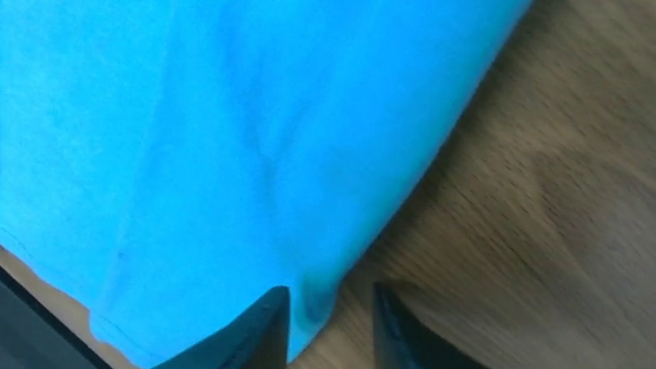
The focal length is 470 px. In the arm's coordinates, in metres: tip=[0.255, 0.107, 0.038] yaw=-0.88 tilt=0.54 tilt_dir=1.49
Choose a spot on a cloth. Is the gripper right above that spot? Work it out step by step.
Cloth: pixel (204, 124)
Spot straight below the gripper: (333, 289)
Offset right in the picture ≈ -0.044 m
Offset up in the picture ≈ 0.050 m
Picture right, in the arm's axes = (cos(yaw), sin(yaw)) = (cos(-0.88), sin(-0.88)) = (0.637, -0.771)
Picture up, in the arm's axes = (-sin(yaw), cos(yaw)) = (0.771, 0.637)
Move = offset right × picture right + offset up × picture up = -0.044 × (0.637, -0.771) + 0.050 × (0.771, 0.637) = (0.011, 0.066) m
Target = tip + move = (0.255, 0.107) + (0.011, 0.066) = (0.266, 0.173) m
Distance to move = √(0.011² + 0.066²) = 0.067 m
Lined up (within 0.02 m)? 0.067 ≥ 0.02, so no
